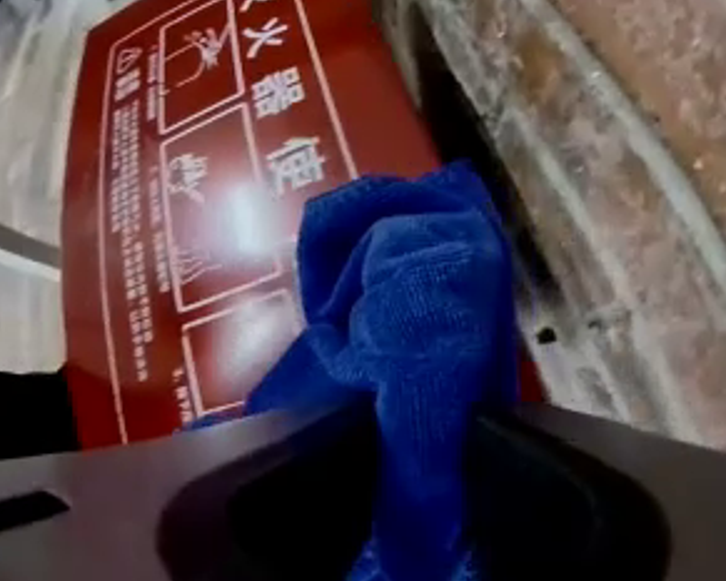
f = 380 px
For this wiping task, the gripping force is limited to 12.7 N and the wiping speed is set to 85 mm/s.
Q: does the spot at 402,477 sit further than 20 centimeters away from the lens
True or false?
A: False.
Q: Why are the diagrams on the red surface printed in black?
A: The diagrams on the red surface are not black; they are printed in white or a similarly pale colour.
Q: Along the optical axis, what's the offset from the spot at 592,36 to the red fire extinguisher box at pixel 175,188 (centimeters)? Reply in plain English.
A: I'd say 7.4 centimeters.
Q: Check whether the distance from the camera to the spot at 123,148 exceeds 7.6 centimeters. True or false?
A: True.
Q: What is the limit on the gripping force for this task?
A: 12.7 N
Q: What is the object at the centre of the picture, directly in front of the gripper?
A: It is a crumpled cloth.
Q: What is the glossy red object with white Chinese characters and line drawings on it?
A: It appears to be a fire extinguisher box with usage instructions printed on it.
